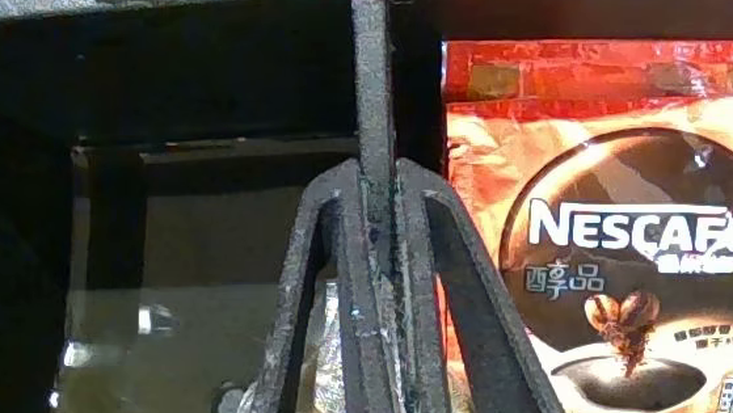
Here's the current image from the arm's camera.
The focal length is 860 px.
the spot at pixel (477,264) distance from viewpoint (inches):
4
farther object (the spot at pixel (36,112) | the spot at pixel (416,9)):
spot at pixel (36,112)
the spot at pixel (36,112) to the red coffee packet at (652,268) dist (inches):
5
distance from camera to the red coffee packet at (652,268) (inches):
6
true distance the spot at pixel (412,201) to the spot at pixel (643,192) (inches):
2
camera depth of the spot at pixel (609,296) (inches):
6
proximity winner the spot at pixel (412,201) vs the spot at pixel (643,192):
spot at pixel (412,201)
